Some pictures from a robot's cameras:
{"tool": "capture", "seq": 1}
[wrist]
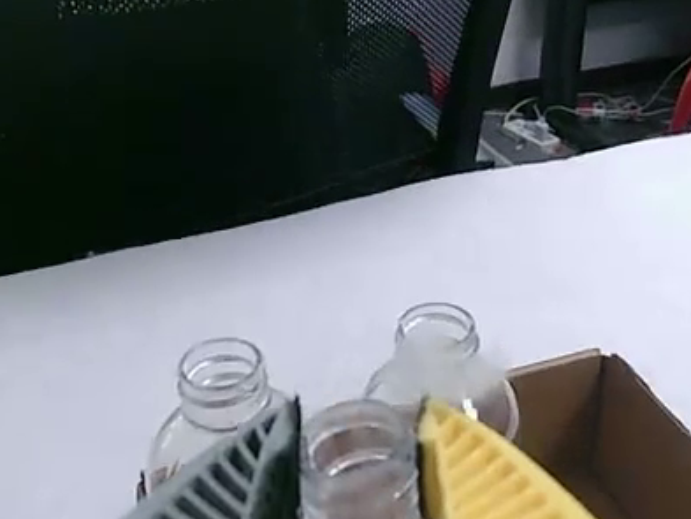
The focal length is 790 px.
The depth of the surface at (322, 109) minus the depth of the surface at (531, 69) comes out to -209 centimetres.
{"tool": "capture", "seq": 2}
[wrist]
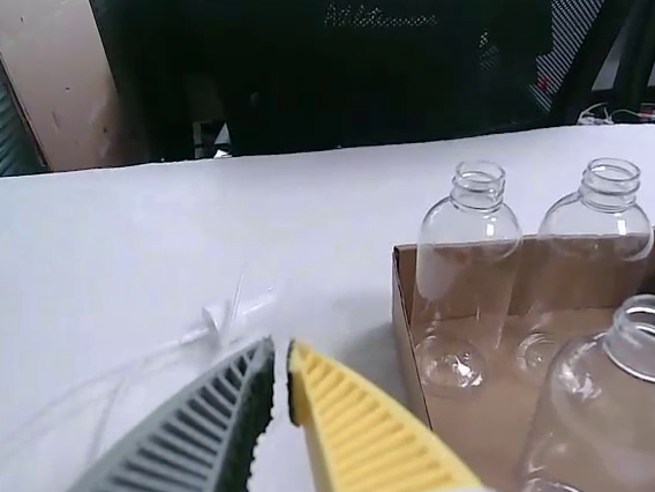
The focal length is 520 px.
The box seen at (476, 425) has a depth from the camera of 25 centimetres.
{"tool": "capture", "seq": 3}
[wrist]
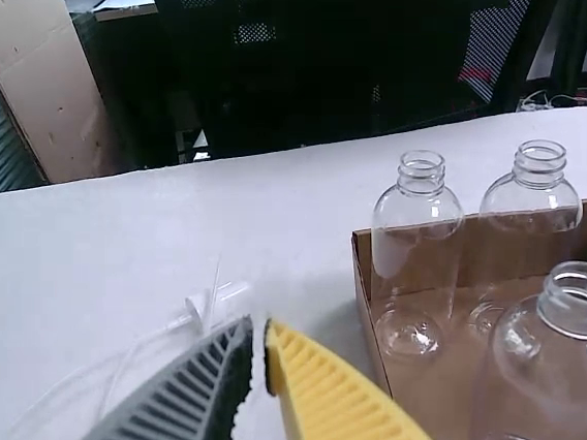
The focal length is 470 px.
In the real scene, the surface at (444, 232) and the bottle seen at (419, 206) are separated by 2 centimetres, point to point.
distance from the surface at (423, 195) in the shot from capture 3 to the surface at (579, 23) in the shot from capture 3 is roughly 252 centimetres
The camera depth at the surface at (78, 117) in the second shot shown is 125 centimetres.
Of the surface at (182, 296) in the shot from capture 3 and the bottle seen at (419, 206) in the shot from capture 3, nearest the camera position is the bottle seen at (419, 206) in the shot from capture 3.
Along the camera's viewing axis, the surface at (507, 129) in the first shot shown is 255 centimetres out.
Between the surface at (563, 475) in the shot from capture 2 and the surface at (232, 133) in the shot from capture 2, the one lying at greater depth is the surface at (232, 133) in the shot from capture 2.
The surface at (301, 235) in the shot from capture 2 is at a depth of 38 centimetres.
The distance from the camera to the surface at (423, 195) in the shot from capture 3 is 21 centimetres.
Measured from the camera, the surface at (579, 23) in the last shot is 219 centimetres away.
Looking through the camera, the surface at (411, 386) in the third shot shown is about 24 centimetres away.
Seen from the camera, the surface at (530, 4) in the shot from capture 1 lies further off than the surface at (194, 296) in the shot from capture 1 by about 216 centimetres.
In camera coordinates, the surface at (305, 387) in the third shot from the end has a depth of 35 centimetres.
